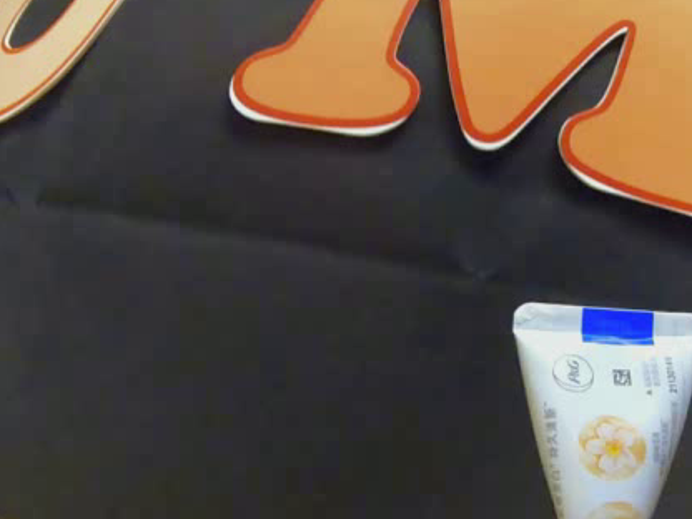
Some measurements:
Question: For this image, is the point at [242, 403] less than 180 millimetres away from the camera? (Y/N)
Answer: N.

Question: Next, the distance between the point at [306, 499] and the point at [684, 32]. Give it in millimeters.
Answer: 497 millimetres.

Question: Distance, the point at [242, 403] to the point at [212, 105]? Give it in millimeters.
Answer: 230 millimetres.

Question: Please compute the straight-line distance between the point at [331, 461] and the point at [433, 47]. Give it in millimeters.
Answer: 331 millimetres.

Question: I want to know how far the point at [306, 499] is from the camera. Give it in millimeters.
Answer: 360 millimetres.

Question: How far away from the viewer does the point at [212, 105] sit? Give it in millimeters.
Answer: 367 millimetres.

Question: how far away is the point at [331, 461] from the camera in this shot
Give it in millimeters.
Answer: 355 millimetres.

